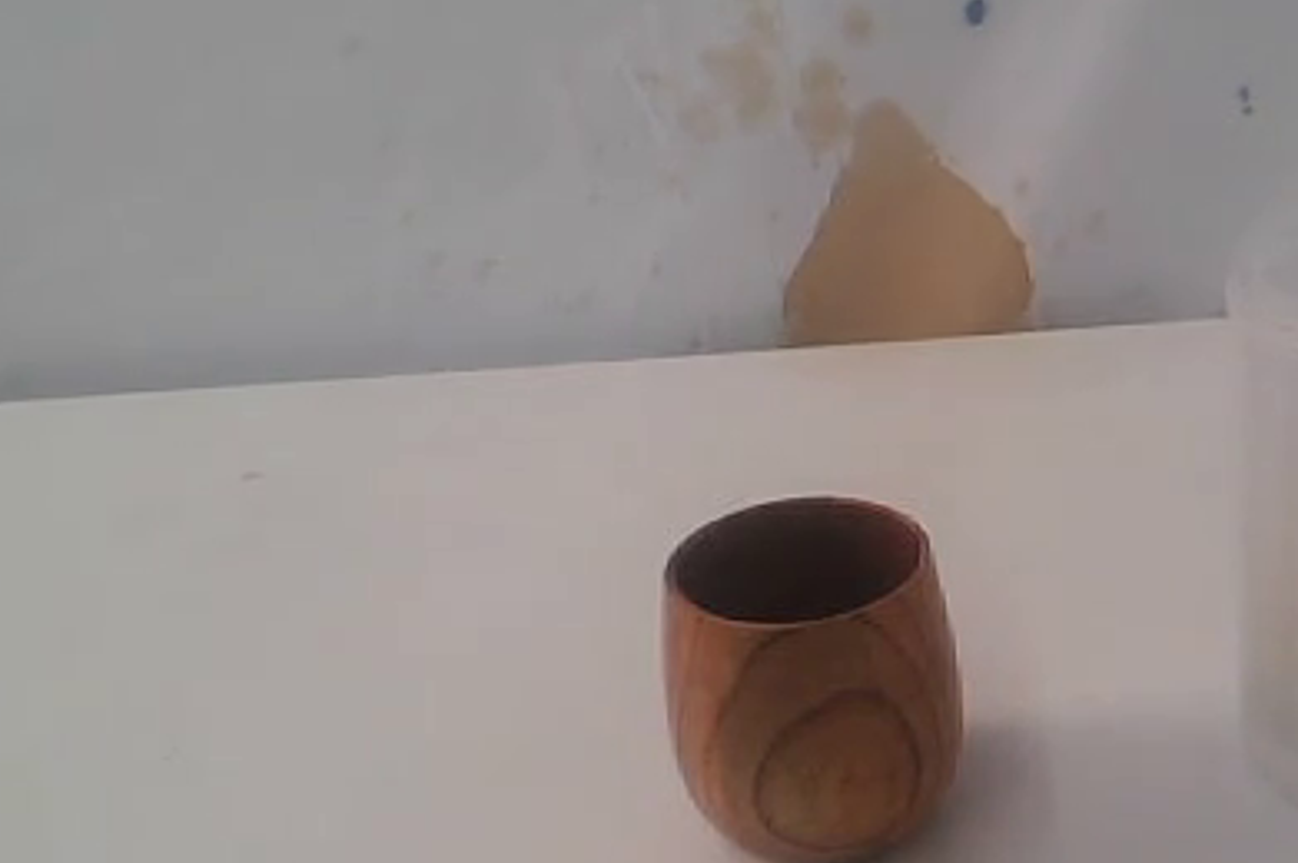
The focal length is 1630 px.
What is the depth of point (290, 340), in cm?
73.2
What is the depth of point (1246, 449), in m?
0.397
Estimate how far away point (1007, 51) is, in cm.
68.0
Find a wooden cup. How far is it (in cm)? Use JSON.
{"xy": [811, 642], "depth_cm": 37.0}
